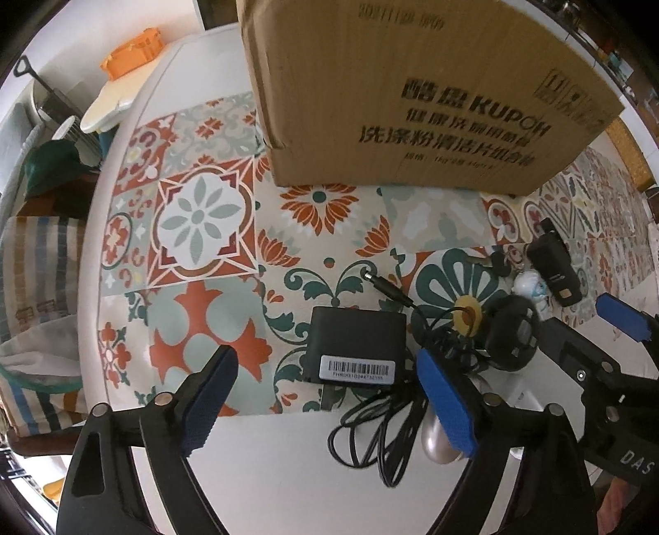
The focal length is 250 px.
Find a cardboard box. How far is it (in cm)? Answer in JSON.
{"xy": [449, 93], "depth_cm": 8.5}
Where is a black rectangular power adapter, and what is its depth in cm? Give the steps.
Location: (355, 346)
Edge pixels: (307, 343), (405, 351)
Span in the image = sqrt((405 - 307)**2 + (351 - 343)**2) = 98 px
Real span ~ 5.1 cm
Depth = focal length * real span / span in the image = 250 * 5.1 / 98 = 13.0 cm
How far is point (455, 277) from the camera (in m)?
0.164
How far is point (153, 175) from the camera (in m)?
0.176
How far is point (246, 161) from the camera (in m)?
0.179
